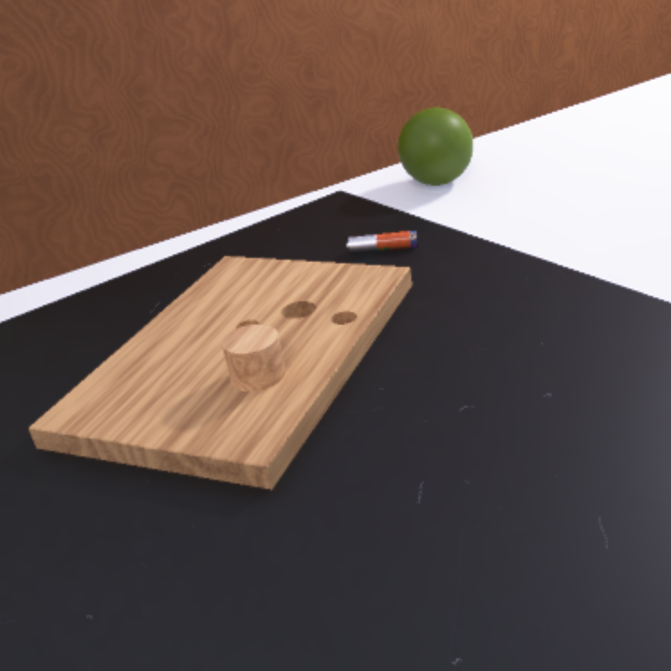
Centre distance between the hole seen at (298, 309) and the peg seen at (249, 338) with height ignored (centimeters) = 6.5cm
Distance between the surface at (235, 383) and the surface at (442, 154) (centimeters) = 28.0cm
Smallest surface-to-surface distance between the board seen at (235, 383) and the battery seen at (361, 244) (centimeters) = 3.3cm
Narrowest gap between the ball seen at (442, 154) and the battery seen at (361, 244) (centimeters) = 8.5cm
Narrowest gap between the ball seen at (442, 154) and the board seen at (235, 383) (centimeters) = 14.1cm
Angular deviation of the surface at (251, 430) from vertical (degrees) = 90 deg
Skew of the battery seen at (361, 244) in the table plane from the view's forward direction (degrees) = 83 deg
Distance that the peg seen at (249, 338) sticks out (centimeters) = 2.1cm
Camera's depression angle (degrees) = 30 deg
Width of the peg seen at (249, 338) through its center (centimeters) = 2.6cm
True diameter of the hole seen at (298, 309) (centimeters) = 2.0cm
